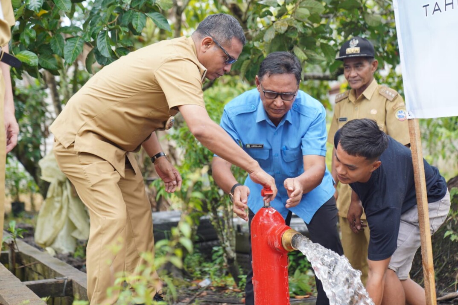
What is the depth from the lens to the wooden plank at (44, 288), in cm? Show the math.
Edges: (25, 285), (72, 281)
Actual size across the view ≈ 32.3 cm
Size in pixels = √((72 - 25)² + (285 - 281)²) = 47 px
Focal length ≈ 550 px
Distance from the camera = focal length · actual size / size in pixels = 550 · 32.3 / 47 = 378.0 cm
